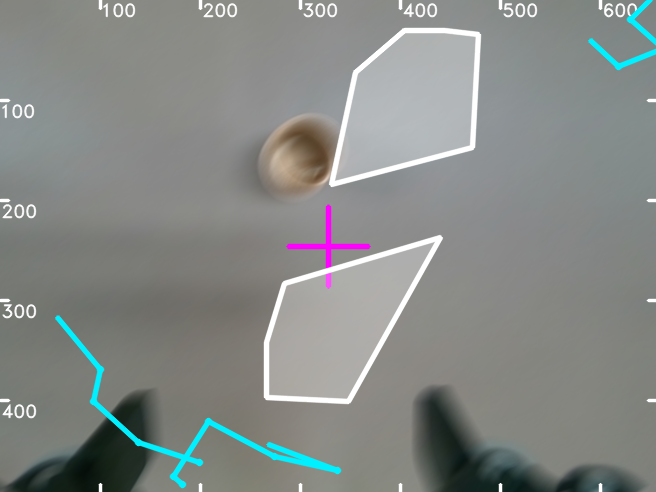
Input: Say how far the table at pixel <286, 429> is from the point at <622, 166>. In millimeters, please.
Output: Close to 618 millimetres.
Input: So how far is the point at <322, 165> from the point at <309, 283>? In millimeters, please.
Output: Just about 168 millimetres.
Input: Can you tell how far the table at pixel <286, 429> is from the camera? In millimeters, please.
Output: That's 689 millimetres.
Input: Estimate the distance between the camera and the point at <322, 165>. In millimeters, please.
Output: Roughly 611 millimetres.
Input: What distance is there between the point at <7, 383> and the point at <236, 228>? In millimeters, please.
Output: Best guess: 409 millimetres.
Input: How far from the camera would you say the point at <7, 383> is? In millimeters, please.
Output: Roughly 654 millimetres.
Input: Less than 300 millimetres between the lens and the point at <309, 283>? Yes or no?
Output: No
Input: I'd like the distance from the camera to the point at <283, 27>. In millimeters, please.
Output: Somewhere near 594 millimetres.
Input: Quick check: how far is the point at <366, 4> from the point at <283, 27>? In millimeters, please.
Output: Somewhere around 115 millimetres.
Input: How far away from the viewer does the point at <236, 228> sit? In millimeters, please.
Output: 635 millimetres, roughly.
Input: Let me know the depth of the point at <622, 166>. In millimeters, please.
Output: Somewhere near 649 millimetres.
